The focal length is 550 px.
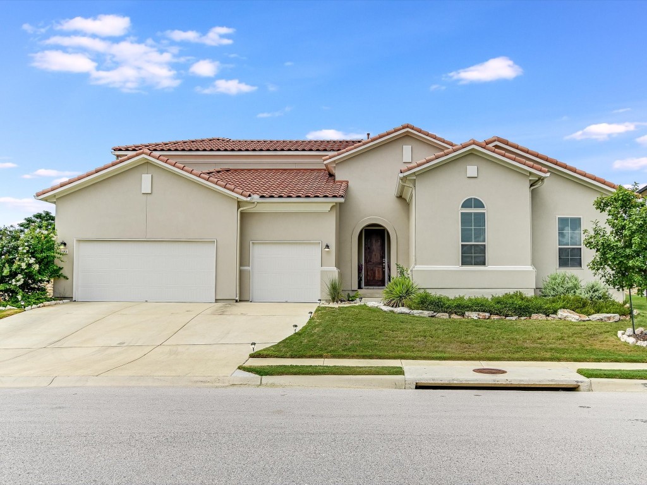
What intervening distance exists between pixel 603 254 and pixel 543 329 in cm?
218

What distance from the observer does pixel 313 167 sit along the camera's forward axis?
22.8 metres

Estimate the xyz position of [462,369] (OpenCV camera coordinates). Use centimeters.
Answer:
(253, 231, 1006)

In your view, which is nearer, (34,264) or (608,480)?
(608,480)

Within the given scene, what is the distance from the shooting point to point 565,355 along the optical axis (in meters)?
10.9

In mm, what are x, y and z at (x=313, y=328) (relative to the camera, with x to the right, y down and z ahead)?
(-237, 2071, 13359)

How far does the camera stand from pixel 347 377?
943 cm

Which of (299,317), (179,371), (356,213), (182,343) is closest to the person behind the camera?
(179,371)

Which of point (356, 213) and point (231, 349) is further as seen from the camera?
point (356, 213)

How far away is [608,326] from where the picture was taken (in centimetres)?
1344

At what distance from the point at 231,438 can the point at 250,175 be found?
636 inches

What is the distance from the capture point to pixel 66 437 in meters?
6.19

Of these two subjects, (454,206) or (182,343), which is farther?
(454,206)

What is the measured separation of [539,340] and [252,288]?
929cm

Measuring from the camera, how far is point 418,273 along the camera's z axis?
16.5 metres

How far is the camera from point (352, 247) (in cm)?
1973

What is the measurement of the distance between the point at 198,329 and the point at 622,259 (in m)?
9.98

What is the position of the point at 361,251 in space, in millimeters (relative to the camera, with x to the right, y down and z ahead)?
(1381, 313, 20281)

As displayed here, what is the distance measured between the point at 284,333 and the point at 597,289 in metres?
9.35

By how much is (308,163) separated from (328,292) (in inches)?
271

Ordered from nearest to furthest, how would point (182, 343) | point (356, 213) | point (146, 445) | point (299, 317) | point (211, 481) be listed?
point (211, 481) → point (146, 445) → point (182, 343) → point (299, 317) → point (356, 213)

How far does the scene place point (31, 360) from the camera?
440 inches

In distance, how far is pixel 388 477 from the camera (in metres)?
4.91
